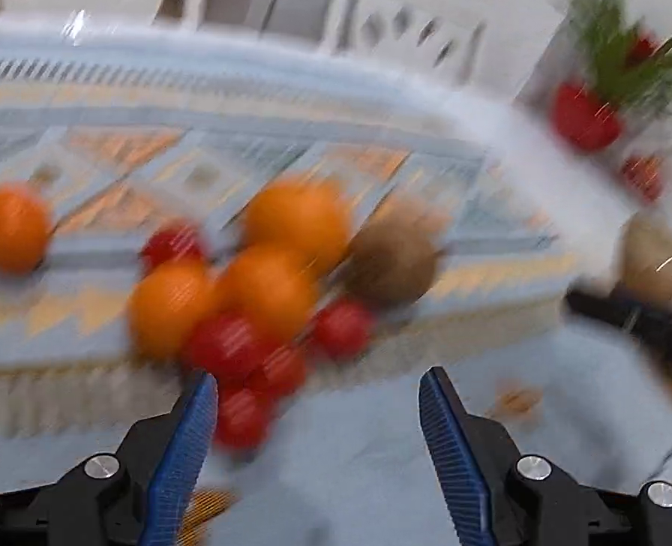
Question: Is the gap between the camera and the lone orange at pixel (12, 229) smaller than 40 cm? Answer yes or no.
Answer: Yes

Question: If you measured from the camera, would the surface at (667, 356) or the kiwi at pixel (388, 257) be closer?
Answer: The surface at (667, 356)

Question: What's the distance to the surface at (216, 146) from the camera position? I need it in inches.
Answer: 12.2 in

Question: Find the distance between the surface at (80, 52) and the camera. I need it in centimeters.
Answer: 34.3 cm

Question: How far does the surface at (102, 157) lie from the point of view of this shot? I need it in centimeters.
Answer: 25.7 cm

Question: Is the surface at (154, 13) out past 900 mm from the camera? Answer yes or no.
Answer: No

